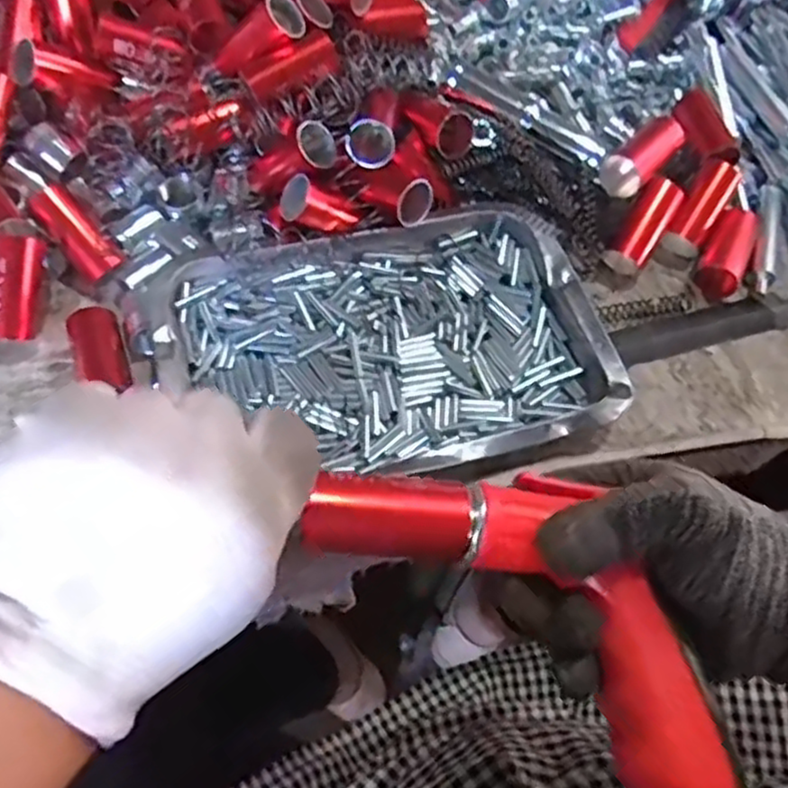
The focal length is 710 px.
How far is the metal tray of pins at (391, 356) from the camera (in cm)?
42.4
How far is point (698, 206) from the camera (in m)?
0.48
